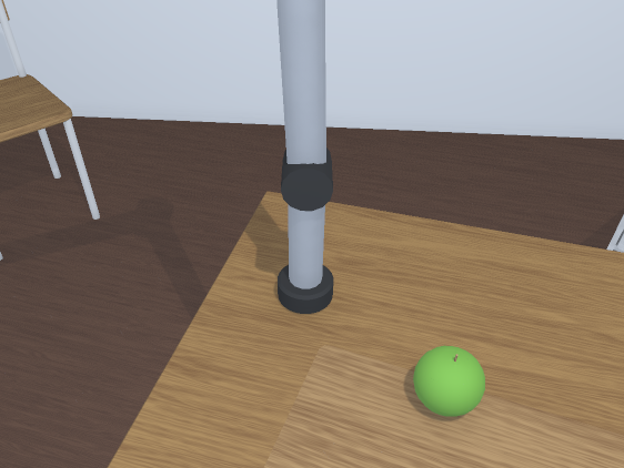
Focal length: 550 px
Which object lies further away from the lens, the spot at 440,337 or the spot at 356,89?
The spot at 356,89
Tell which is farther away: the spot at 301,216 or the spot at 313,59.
The spot at 301,216
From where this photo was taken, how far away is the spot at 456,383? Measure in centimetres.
About 57.2cm
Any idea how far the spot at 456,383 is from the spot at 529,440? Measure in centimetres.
About 11.1cm
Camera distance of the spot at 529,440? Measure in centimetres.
About 59.3cm
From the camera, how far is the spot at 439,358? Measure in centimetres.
About 59.1cm
